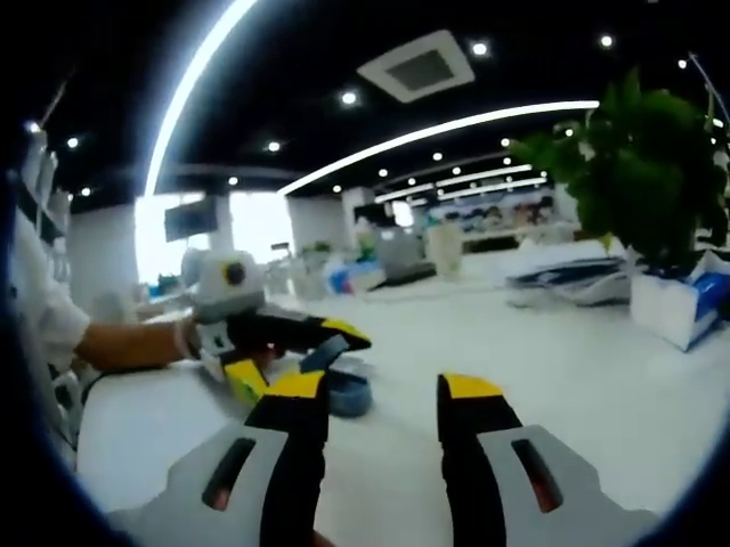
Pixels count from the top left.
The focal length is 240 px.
Could you check which is nearer to the camera, the spot at pixel (381, 149) or the spot at pixel (219, 367)?
=> spot at pixel (219, 367)
Would you say the spot at pixel (358, 299) or the spot at pixel (211, 357) is farther from the camera?
=> spot at pixel (358, 299)
Say the depth of the spot at pixel (413, 115). Report lengths in inches.
=> 132.0
Determine whether the spot at pixel (521, 331) is located at a distance greater than 4 inches from the camera. (yes/no)
=> Yes
From the camera, how far is the spot at pixel (424, 109) (inches)?
=> 125.6
